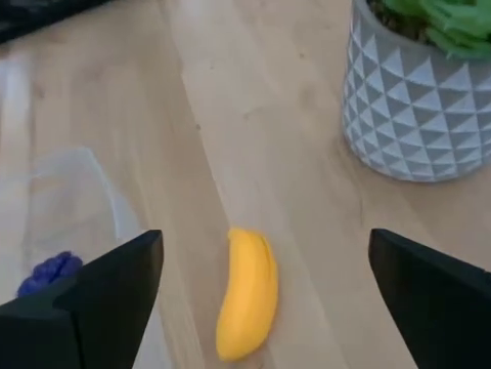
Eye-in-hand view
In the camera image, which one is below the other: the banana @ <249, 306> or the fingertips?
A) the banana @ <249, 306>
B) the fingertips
A) the banana @ <249, 306>
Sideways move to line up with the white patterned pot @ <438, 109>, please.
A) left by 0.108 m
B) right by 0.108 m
B) right by 0.108 m
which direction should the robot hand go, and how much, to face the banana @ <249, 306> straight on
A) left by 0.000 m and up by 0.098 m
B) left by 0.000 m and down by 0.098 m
B) left by 0.000 m and down by 0.098 m
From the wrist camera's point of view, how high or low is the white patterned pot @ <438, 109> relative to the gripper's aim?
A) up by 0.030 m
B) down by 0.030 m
A) up by 0.030 m
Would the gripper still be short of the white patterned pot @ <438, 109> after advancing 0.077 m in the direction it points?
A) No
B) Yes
B) Yes
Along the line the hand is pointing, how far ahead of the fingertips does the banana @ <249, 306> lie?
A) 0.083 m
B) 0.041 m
A) 0.083 m
